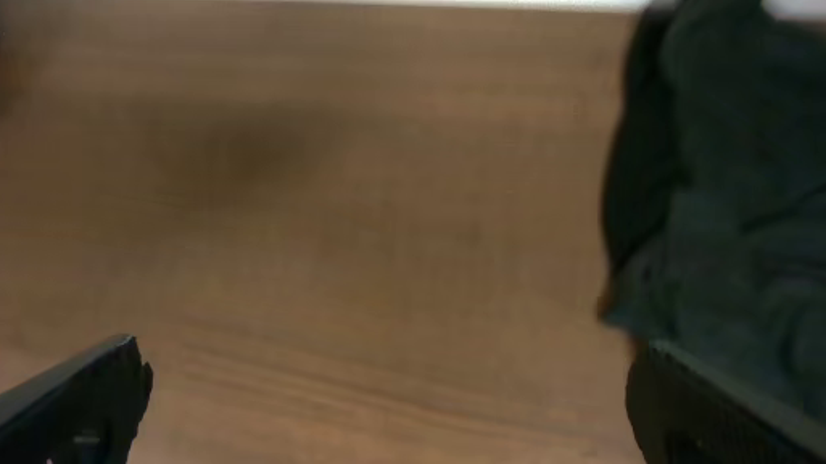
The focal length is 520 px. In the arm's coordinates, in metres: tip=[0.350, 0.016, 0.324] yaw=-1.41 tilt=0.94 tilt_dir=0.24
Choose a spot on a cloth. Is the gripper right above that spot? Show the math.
Cloth: at (754, 195)
Where the gripper would land: (438, 439)
Offset right in the picture ≈ 0.263 m
Offset up in the picture ≈ 0.175 m
Picture right, in the arm's axes = (cos(yaw), sin(yaw)) = (cos(-1.41), sin(-1.41)) = (0.160, -0.987)
Picture up, in the arm's axes = (-sin(yaw), cos(yaw)) = (0.987, 0.160)
Move = offset right × picture right + offset up × picture up = 0.263 × (0.160, -0.987) + 0.175 × (0.987, 0.160) = (0.215, -0.232) m
Goal = tip + move = (0.350, 0.016) + (0.215, -0.232) = (0.565, -0.216) m
Length of the move = √(0.215² + (-0.232)²) = 0.316 m
Lined up (within 0.02 m)? 0.316 ≥ 0.02, so no
